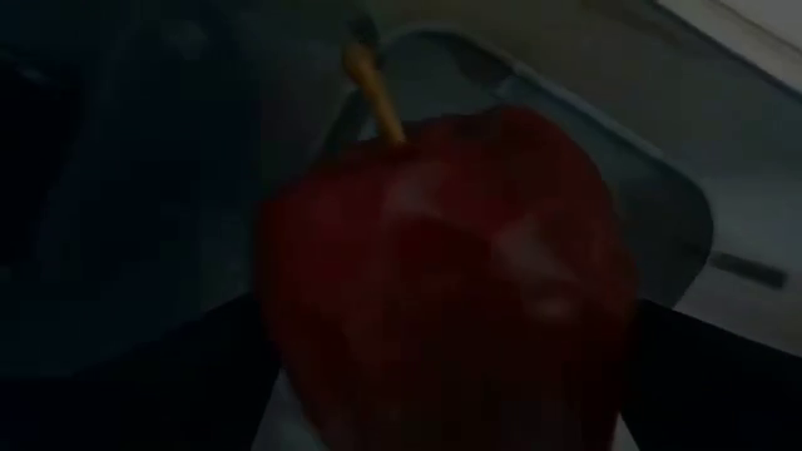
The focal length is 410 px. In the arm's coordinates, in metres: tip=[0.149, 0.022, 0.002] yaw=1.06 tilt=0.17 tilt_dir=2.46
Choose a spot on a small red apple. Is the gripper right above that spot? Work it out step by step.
Small red apple: at (451, 276)
Where the gripper would land: (441, 299)
Gap right in the picture ≈ -0.002 m
Gap up in the picture ≈ 0.017 m
Picture right, in the arm's axes = (cos(yaw), sin(yaw)) = (cos(1.06), sin(1.06)) = (0.489, 0.872)
Picture up, in the arm's axes = (-sin(yaw), cos(yaw)) = (-0.872, 0.489)
Move = gap right × picture right + gap up × picture up = -0.002 × (0.489, 0.872) + 0.017 × (-0.872, 0.489) = (-0.016, 0.007) m
Goal = tip + move = (0.149, 0.022) + (-0.016, 0.007) = (0.133, 0.029) m
Distance to move = √((-0.016)² + 0.007²) = 0.017 m
Lined up (within 0.02 m)? 0.017 < 0.02, so yes
